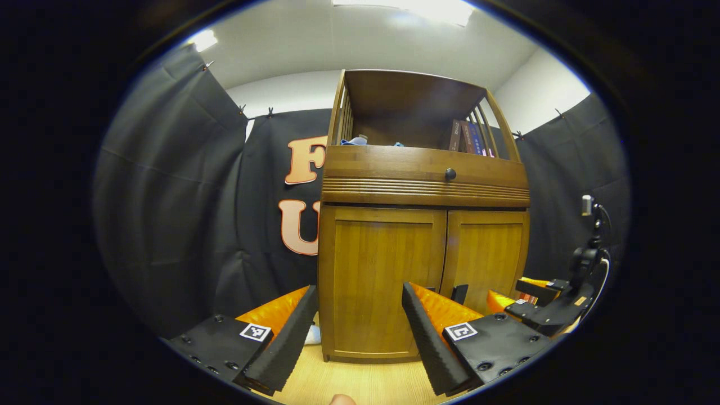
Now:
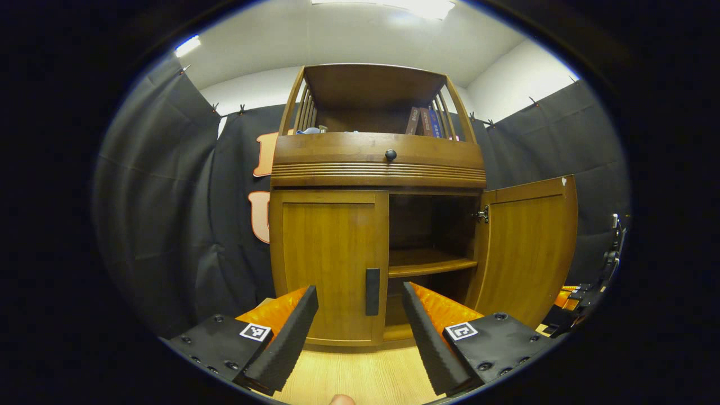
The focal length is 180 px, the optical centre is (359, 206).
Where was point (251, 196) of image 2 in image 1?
[282, 203]
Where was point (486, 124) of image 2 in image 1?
[515, 135]
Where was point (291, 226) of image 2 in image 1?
[344, 245]
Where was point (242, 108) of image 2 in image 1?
[271, 111]
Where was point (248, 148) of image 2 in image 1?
[278, 154]
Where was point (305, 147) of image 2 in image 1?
[361, 161]
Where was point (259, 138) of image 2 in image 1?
[290, 144]
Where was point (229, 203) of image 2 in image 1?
[256, 209]
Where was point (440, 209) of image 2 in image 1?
hidden
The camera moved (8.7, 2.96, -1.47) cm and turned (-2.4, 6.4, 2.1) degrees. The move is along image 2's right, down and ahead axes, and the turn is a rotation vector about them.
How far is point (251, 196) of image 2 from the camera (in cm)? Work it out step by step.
Same point in image 1: (282, 203)
Lens distortion: too large to triangulate
Estimated depth: about 89.9 cm
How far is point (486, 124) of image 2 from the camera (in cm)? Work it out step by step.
Same point in image 1: (515, 135)
Lens distortion: too large to triangulate
Estimated depth: about 103.6 cm
